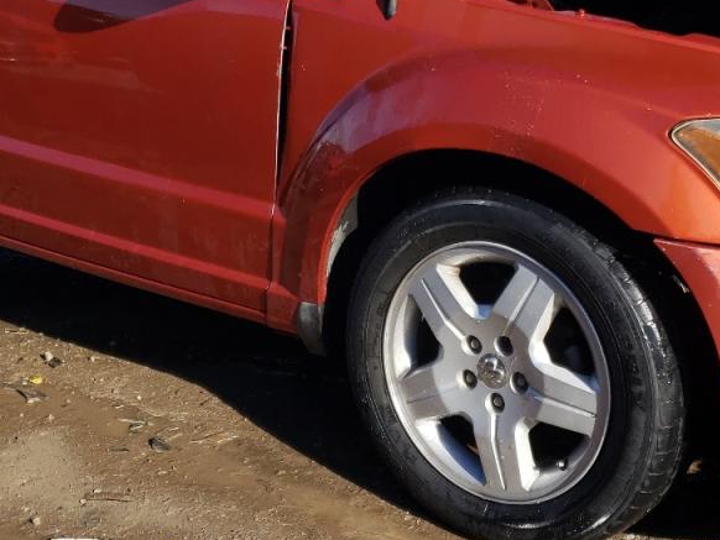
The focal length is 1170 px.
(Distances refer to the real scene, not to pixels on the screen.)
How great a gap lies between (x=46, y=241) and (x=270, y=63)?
3.33 feet

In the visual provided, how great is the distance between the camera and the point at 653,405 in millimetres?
2335

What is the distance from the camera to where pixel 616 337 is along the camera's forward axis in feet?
7.68

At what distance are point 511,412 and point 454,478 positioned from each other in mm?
243

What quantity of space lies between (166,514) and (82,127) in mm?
1067

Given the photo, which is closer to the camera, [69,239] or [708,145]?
[708,145]

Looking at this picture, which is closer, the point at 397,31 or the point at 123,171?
the point at 397,31

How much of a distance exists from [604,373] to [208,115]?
1193 millimetres

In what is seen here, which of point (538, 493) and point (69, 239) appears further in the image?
point (69, 239)

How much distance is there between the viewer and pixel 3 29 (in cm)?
333

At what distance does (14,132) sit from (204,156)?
0.73 m

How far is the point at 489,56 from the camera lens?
2469mm

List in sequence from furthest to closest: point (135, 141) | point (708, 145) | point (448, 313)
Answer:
point (135, 141), point (448, 313), point (708, 145)

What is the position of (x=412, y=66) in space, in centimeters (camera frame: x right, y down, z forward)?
(12, -45, 258)

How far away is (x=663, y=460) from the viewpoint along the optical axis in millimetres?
2379

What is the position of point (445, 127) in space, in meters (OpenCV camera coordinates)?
(0.18, -0.30, 2.48)

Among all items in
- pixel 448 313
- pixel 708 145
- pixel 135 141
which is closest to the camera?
pixel 708 145

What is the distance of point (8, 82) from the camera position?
3.36 m

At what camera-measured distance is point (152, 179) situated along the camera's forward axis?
3.10 metres

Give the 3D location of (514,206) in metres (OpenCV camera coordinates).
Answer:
(0.32, -0.13, 2.45)

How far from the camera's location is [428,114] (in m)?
2.51

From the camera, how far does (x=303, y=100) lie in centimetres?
278

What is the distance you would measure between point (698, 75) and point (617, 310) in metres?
0.49
